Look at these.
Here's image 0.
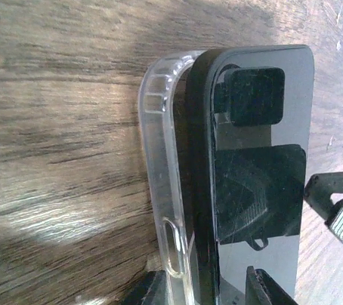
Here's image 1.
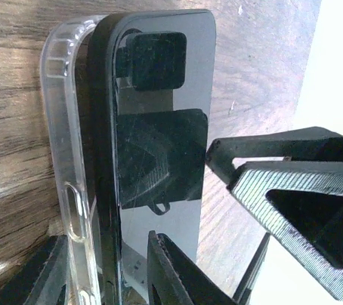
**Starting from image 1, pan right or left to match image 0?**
left

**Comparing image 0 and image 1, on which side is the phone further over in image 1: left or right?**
left

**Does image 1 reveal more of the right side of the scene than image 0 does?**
yes

